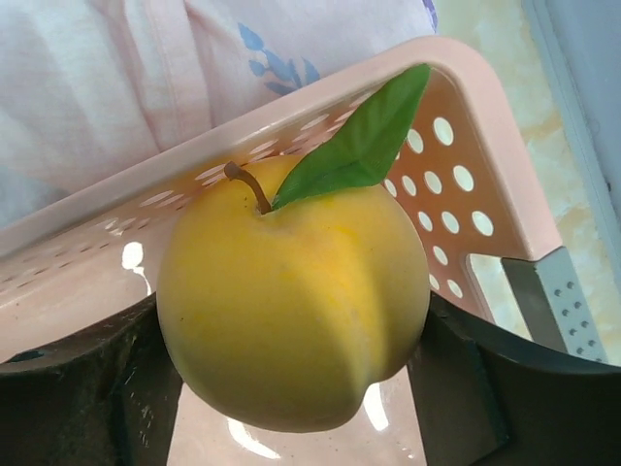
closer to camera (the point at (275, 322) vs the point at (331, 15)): The point at (275, 322).
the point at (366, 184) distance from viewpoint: 3.7 inches.
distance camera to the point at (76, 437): 2.7 inches.
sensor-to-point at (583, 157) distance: 8.2 inches.
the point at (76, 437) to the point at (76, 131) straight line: 2.8 inches.
